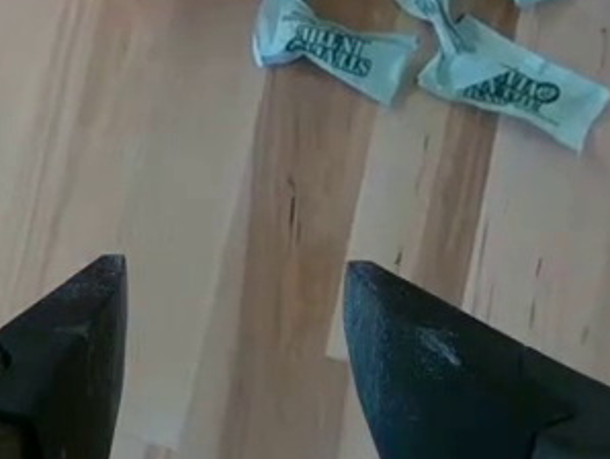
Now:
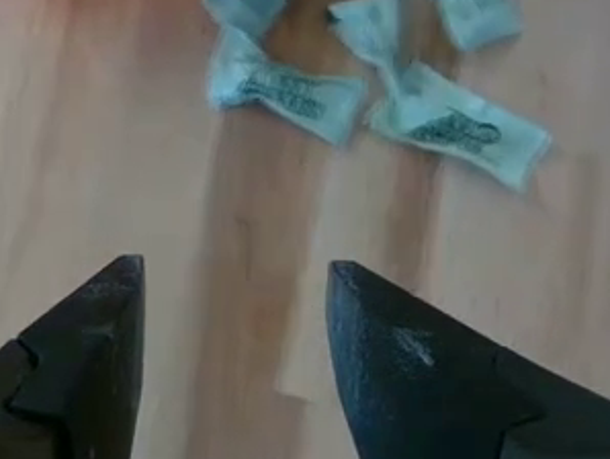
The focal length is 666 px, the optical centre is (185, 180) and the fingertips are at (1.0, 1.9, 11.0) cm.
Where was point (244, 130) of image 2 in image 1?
[291, 89]
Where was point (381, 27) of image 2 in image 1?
out of view
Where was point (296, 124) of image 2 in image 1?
[344, 83]
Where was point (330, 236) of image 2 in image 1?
[377, 199]
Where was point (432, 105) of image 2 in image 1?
[487, 63]
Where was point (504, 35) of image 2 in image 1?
out of view
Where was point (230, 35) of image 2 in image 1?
out of view
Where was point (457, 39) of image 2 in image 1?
out of view
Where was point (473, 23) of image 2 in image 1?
out of view
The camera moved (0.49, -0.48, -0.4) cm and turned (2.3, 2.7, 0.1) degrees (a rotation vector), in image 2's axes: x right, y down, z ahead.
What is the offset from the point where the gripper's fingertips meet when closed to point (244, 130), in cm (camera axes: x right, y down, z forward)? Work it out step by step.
Same point in image 1: (291, 89)
Lens distortion: small
Without the rotation = (291, 89) rotated by (-2.3, -2.7, -0.1) degrees = (258, 116)
Parallax in x = 258 − 244 = 14 px
Pixels from centre = 258 − 185 = 73 px
Depth = (focal length × move right − pixels from centre × move ahead) ÷ parallax = (666 × 0.49 − 73 × (-0.4)) ÷ 14 = (326.34 − (-29.2)) ÷ 14 = 355.54 ÷ 14 = 25.4 cm
Right of the camera = (x − centre x) × depth ÷ focal length = (244 − 185) × 25.4 ÷ 666 = 2.3 cm
Down from the camera = (y − centre y) × depth ÷ focal length = (130 − 180) × 25.4 ÷ 666 = -1.9 cm
Offset = (right, down, depth) − fingertips = (2.3, -1.9, 25.4) − (1.0, 1.9, 11.0) = (1.3, -3.8, 14.4) cm
If I closed now, would that point be between the fingertips? no
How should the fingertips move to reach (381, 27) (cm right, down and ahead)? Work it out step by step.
Same point in image 1: out of view, so can't triangulate
Estimated depth ≈ 25.9 cm
Right of the camera = (x − centre x) × depth ÷ focal length = (381 − 185) × 25.9 ÷ 666 = 7.6 cm
Down from the camera = (y − centre y) × depth ÷ focal length = (27 − 180) × 25.9 ÷ 666 = -5.9 cm
Offset = (right, down, depth) − fingertips = (7.6, -5.9, 25.9) − (1.0, 1.9, 11.0) = (6.6, -7.8, 14.9) cm
If I closed now, would that point be between the fingertips? no
